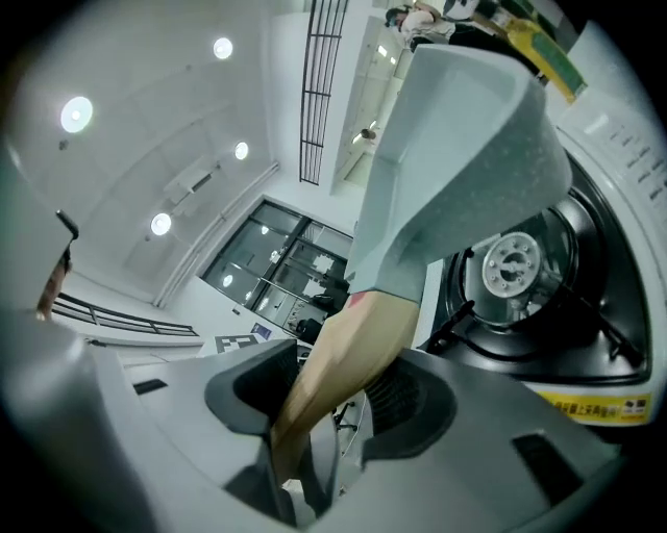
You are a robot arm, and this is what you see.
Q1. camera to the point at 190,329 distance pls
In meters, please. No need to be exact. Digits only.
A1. 3.2

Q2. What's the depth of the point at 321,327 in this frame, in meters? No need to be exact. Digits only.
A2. 3.3

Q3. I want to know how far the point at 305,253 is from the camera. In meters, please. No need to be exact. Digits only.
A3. 5.0

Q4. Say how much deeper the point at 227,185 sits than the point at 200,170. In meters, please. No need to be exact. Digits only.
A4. 1.6

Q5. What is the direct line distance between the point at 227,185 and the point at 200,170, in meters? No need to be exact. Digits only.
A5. 1.7

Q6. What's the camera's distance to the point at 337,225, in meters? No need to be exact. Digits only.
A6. 5.2

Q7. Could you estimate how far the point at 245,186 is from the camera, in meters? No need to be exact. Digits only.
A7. 5.2

